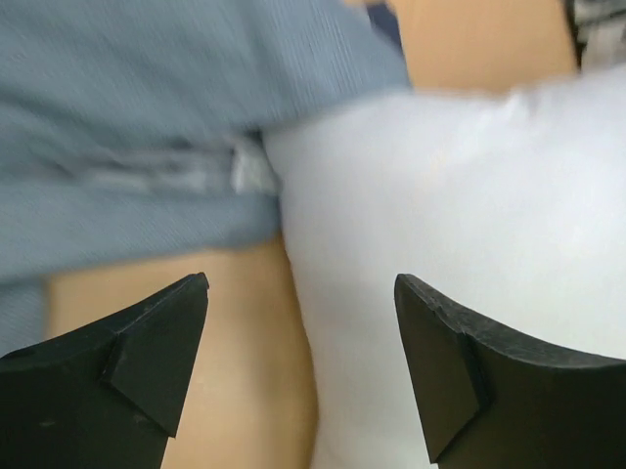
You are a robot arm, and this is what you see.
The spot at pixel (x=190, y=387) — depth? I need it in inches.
9.9 inches.
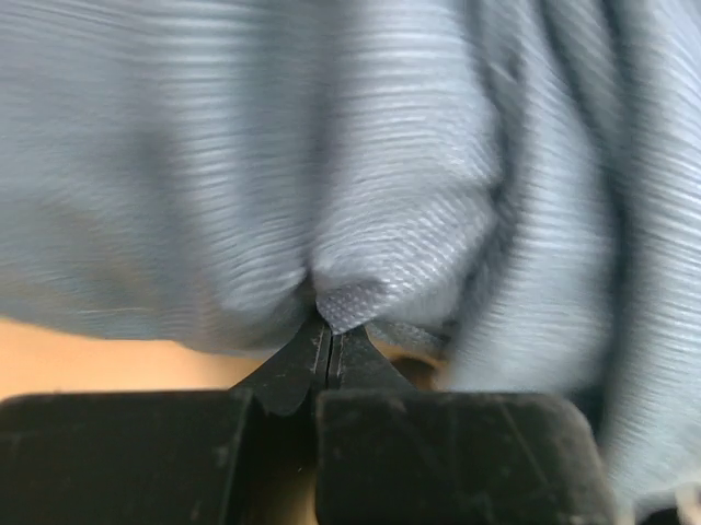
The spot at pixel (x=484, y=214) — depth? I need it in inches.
4.2 inches.
